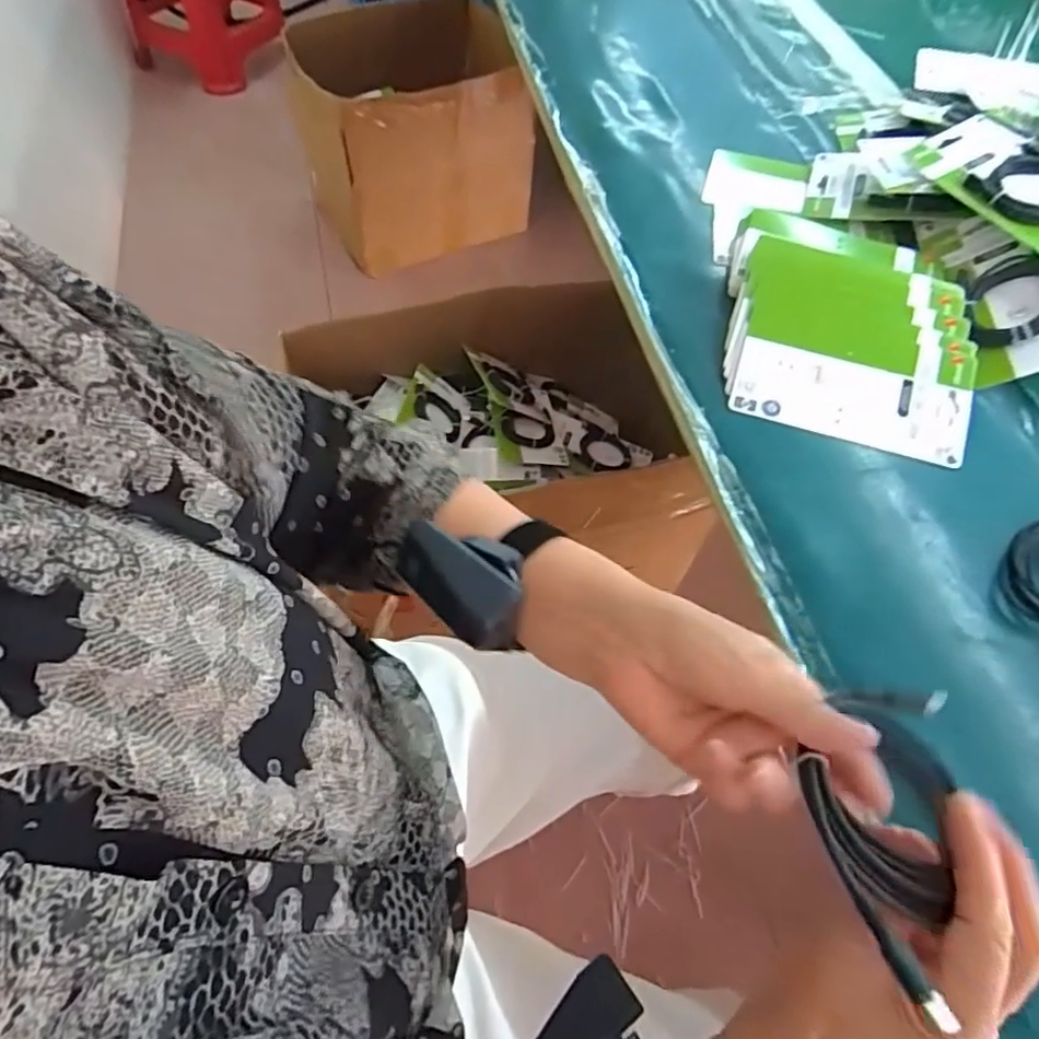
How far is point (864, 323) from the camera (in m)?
0.55
